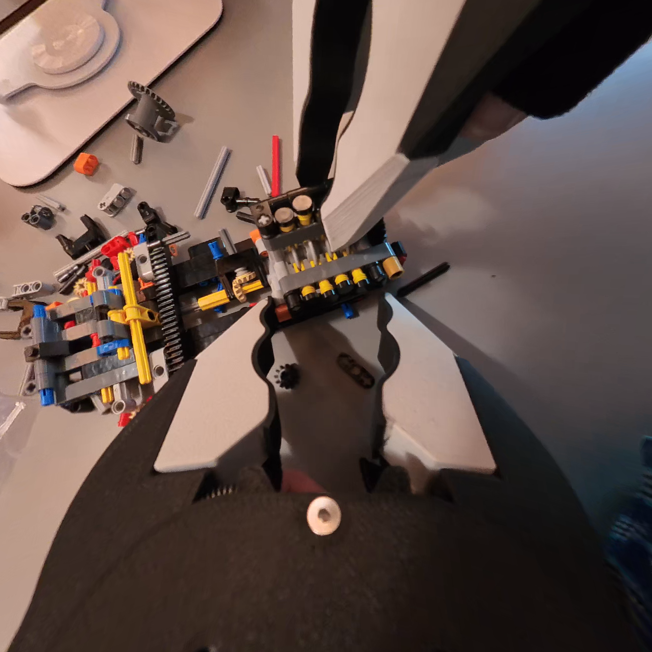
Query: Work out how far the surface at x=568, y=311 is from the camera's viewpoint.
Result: 0.139 meters.
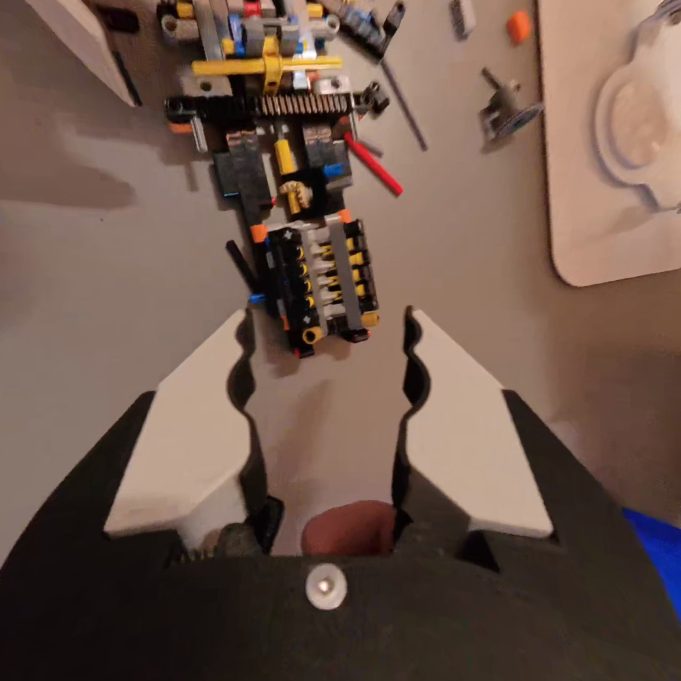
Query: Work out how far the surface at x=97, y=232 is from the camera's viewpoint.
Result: 0.167 meters.
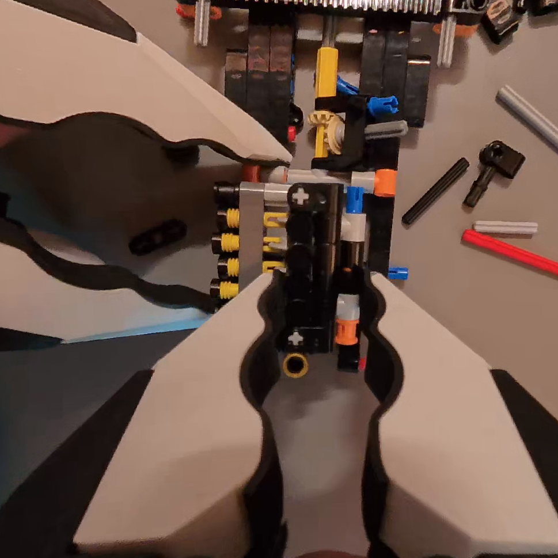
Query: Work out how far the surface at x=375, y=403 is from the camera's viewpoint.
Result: 0.186 meters.
